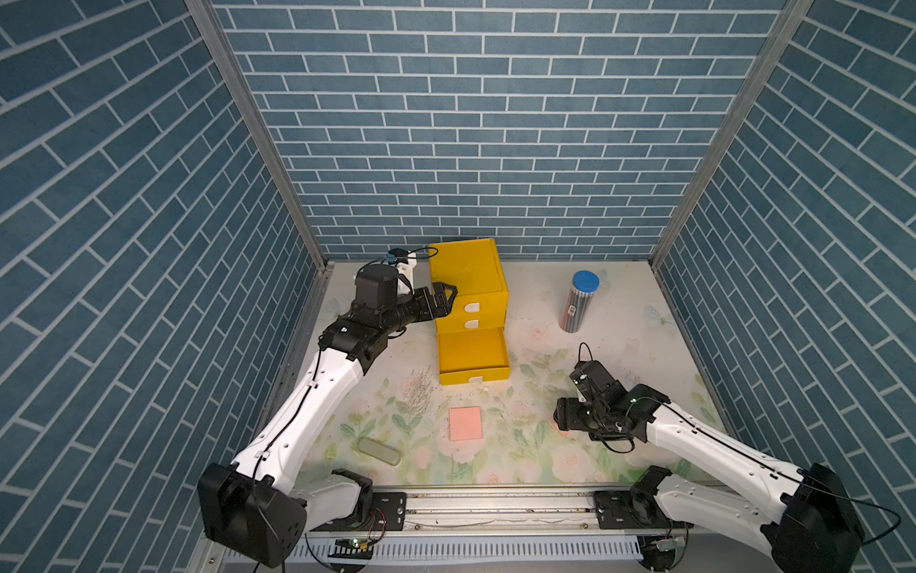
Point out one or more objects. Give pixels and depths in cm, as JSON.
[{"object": "clear pencil tube blue lid", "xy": [585, 282], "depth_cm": 91.9}, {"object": "grey green stapler", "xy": [378, 450], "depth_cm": 80.6}]
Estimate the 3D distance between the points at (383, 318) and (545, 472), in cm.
54.2
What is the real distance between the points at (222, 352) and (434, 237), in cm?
67.4
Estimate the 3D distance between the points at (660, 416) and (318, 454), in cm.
74.6
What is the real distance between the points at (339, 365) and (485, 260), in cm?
52.2
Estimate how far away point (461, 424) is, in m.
0.868
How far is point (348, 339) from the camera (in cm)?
52.4
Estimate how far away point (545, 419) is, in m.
0.885
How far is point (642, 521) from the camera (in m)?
0.717
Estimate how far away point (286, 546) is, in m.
0.424
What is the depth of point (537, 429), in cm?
87.2
